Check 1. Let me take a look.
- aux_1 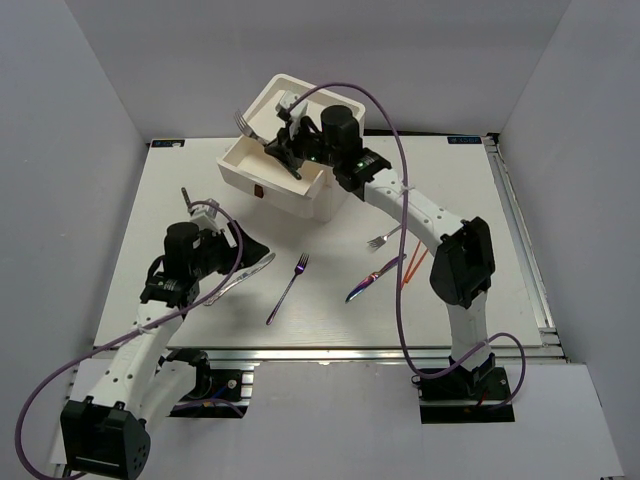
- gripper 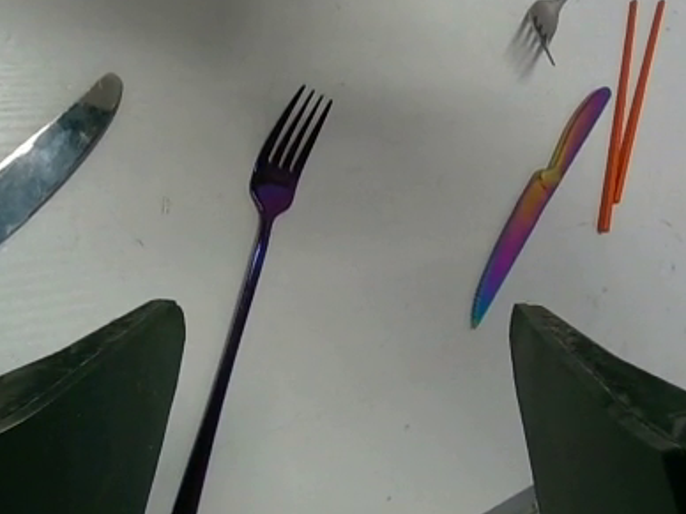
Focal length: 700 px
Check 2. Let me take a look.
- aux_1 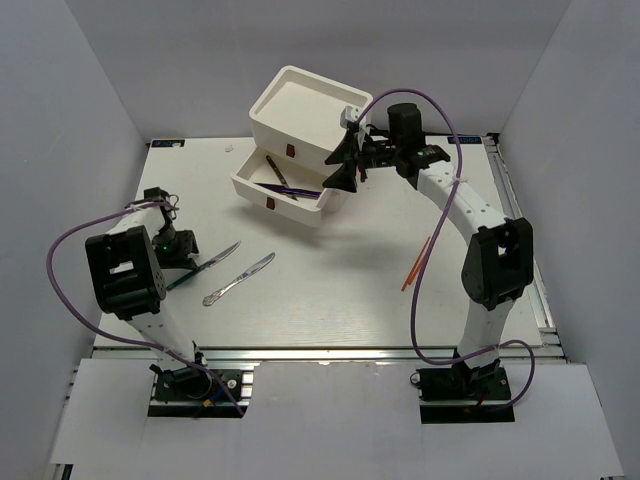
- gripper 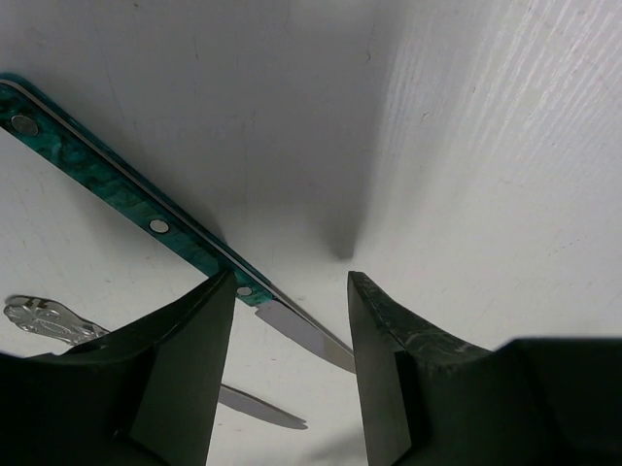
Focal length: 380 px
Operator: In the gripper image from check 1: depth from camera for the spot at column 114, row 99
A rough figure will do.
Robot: It's roughly 11 inches from the lens.
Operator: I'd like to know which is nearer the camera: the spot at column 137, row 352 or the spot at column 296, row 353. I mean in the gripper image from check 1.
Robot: I'd say the spot at column 137, row 352.
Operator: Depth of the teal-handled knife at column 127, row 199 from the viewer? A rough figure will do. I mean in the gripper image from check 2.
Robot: About 5 inches from the camera.
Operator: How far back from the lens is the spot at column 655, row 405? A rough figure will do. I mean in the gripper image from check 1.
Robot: 3 inches, roughly.
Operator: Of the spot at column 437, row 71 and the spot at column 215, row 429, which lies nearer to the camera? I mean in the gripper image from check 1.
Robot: It's the spot at column 215, row 429.
